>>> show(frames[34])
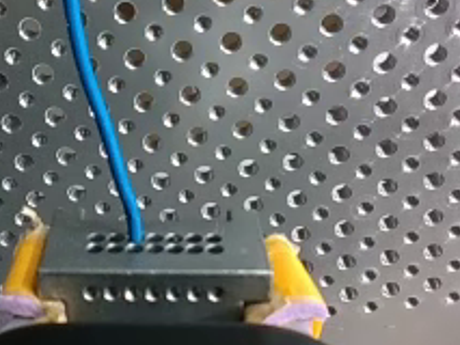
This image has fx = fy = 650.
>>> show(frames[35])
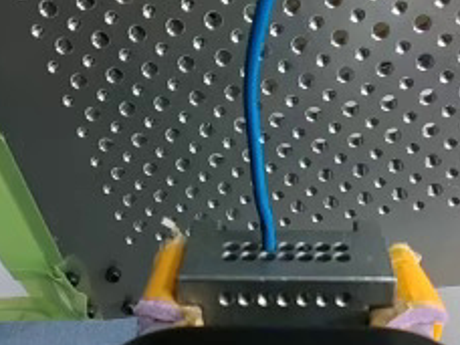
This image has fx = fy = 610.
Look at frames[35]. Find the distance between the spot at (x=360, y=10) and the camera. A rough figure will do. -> Somewhere near 29 centimeters.
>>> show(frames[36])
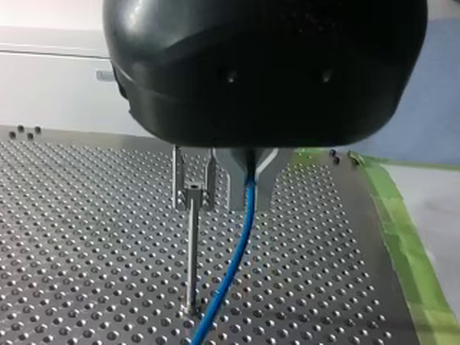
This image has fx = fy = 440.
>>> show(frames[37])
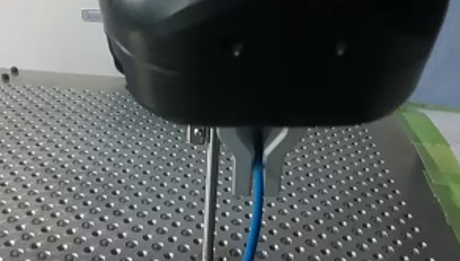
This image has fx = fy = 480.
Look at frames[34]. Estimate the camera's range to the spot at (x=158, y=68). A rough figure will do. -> I'd estimate 27 centimeters.
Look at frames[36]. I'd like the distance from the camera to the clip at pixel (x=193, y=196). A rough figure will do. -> About 34 centimeters.
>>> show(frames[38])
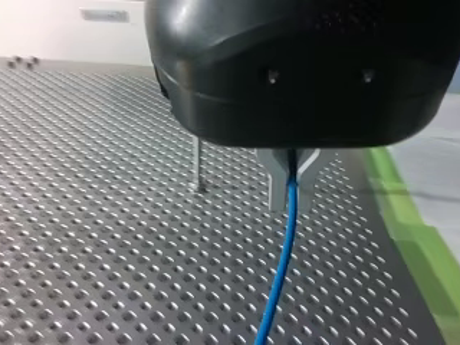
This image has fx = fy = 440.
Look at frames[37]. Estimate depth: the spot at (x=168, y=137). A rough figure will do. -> Looks like 53 centimeters.
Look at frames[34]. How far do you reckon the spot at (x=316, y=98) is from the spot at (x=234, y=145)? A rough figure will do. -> I get 4 centimeters.
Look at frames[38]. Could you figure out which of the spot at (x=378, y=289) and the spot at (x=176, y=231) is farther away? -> The spot at (x=176, y=231) is further away.
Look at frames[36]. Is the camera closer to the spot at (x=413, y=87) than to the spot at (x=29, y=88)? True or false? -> true
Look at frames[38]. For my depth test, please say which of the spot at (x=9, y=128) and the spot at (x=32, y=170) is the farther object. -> The spot at (x=9, y=128).
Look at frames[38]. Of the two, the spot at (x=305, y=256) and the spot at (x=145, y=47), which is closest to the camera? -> The closer one is the spot at (x=305, y=256).
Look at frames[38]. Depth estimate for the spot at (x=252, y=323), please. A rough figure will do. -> It's about 32 centimeters away.
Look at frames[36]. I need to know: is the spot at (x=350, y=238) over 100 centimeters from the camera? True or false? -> false
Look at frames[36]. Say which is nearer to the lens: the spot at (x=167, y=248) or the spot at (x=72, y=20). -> I'd say the spot at (x=167, y=248).
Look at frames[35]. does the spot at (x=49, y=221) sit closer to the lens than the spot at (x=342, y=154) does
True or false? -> false
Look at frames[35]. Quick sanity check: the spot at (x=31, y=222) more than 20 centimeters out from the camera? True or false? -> true
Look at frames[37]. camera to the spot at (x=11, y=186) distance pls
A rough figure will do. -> The camera is 42 centimeters from the spot at (x=11, y=186).
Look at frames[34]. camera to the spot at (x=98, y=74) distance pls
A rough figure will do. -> The spot at (x=98, y=74) sits about 27 centimeters away.
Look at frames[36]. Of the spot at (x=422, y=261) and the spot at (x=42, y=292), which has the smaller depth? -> It's the spot at (x=42, y=292).
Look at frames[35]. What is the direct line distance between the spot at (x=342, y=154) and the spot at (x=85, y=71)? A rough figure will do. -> Roughly 15 centimeters in a straight line.
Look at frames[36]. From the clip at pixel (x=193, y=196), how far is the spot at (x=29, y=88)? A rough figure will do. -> It comes to 101 centimeters.
